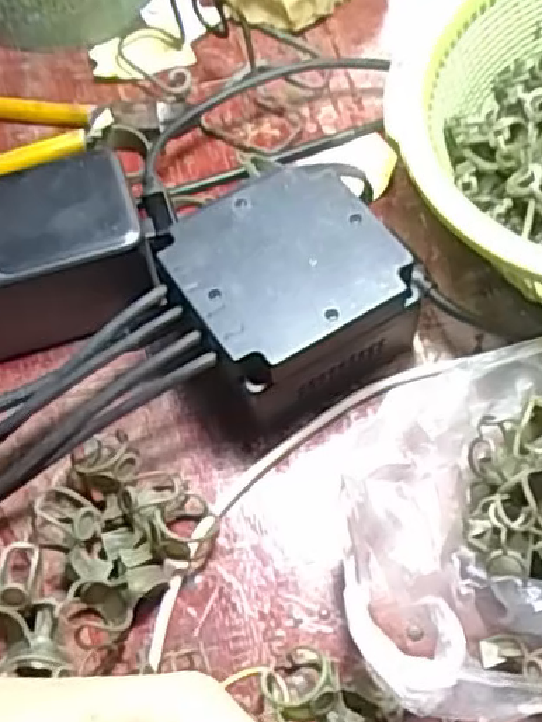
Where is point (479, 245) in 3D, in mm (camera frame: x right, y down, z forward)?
(72, -40, 296)

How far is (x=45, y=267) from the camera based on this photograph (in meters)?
0.326

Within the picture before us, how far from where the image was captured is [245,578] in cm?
30.7

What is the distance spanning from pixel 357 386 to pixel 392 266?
0.053 meters

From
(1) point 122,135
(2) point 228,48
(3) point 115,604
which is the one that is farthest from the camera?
(2) point 228,48

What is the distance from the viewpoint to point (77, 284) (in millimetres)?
336

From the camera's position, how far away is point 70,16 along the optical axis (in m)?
0.447

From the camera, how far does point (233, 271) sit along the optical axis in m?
0.318

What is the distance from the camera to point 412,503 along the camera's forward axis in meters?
0.280

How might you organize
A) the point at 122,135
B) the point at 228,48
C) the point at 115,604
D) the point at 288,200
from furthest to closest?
1. the point at 228,48
2. the point at 122,135
3. the point at 288,200
4. the point at 115,604

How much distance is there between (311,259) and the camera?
31.8 centimetres

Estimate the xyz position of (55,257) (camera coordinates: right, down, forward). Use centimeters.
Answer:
(-7.9, -3.8, 32.6)

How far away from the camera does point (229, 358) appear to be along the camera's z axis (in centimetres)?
30.2

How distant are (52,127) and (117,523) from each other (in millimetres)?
210

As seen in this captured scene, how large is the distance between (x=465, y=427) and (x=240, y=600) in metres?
0.099

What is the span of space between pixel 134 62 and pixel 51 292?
0.542 feet

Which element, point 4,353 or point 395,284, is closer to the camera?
point 395,284

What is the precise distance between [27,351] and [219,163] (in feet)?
0.418

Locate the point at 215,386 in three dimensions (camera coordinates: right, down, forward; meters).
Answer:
(-0.021, 0.010, 0.342)

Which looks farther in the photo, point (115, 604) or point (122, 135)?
point (122, 135)

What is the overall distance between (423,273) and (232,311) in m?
0.082
